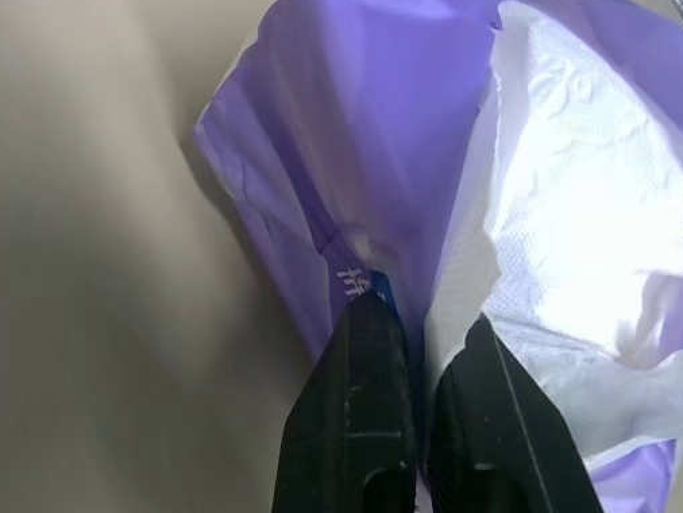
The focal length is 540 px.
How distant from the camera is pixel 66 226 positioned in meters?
0.127

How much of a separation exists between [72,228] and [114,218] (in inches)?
0.41

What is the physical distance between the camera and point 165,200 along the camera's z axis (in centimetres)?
14.4

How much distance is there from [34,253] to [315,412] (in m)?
0.088

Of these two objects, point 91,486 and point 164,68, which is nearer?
point 91,486

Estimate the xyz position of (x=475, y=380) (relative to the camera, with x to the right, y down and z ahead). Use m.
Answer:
(0.017, 0.016, 0.067)

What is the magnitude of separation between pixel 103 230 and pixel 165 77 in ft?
0.192

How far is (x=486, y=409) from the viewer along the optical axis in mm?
64

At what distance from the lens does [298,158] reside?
0.365ft

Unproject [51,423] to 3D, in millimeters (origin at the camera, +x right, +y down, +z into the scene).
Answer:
(-58, 34, 106)

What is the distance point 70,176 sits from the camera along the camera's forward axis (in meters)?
0.133

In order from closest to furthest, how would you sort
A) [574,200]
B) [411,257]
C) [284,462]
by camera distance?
[284,462] → [411,257] → [574,200]

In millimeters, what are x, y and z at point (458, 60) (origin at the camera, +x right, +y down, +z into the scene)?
(23, -39, 107)

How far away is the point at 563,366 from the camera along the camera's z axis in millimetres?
104

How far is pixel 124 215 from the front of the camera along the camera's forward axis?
0.445ft

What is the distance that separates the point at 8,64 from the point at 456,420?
14.2cm

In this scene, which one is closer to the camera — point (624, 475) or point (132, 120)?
point (624, 475)

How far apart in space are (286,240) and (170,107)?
6.6cm

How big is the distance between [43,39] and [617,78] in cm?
15.3

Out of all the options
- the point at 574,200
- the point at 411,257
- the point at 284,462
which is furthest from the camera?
the point at 574,200

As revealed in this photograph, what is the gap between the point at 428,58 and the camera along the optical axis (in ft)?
0.346

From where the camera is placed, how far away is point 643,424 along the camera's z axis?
0.088 meters

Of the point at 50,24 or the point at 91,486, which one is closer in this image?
the point at 91,486
